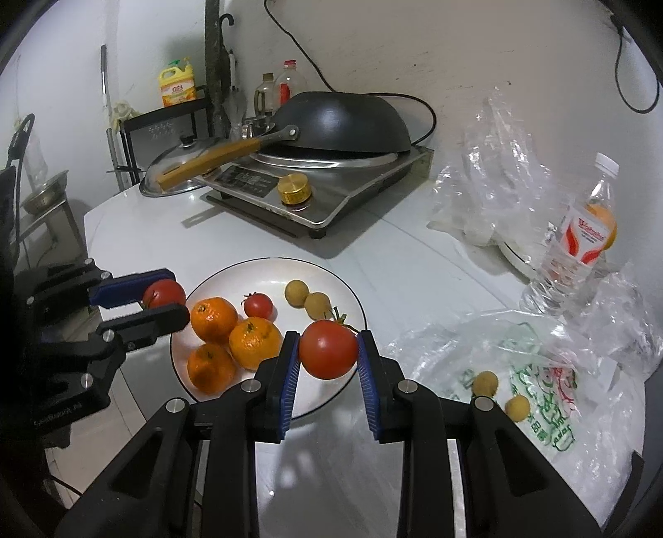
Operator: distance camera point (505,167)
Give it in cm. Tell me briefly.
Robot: 22.2 cm or so.
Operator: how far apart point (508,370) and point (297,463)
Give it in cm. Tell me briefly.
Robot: Just about 21.4 cm.
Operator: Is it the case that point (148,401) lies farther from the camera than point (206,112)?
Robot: no
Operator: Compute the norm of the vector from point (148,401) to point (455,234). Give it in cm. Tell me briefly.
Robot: Approximately 47.1 cm.
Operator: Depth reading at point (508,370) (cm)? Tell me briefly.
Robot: Depth: 19.5 cm.
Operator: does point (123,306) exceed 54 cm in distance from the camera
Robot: no
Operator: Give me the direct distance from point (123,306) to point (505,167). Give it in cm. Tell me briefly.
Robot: Estimated: 49.1 cm.
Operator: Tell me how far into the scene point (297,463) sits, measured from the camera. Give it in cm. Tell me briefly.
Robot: Around 15.0 cm.
